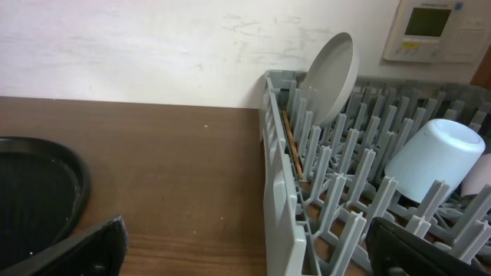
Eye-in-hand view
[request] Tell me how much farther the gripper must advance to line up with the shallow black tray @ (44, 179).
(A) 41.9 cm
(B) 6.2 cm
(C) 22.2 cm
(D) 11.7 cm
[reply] C
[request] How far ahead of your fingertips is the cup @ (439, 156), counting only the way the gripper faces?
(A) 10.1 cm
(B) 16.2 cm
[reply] B
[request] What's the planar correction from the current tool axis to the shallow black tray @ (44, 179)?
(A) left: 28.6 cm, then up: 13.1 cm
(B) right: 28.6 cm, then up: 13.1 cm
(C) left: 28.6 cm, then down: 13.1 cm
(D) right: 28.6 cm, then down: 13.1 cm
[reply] C
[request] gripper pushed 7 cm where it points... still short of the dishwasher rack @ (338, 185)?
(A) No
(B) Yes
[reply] B
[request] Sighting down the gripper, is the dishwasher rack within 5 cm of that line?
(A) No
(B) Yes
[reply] A
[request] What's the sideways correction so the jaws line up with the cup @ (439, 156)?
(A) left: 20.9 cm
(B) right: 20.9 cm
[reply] B
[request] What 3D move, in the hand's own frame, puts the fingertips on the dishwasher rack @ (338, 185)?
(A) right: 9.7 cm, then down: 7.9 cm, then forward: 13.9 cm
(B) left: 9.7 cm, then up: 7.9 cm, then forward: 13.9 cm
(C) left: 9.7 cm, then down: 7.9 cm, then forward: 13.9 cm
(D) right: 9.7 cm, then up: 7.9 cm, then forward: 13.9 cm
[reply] A
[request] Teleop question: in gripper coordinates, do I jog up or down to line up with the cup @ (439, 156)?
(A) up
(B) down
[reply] B
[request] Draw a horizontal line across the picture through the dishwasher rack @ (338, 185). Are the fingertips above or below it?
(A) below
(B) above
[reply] A
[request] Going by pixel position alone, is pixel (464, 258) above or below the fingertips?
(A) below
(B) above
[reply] A
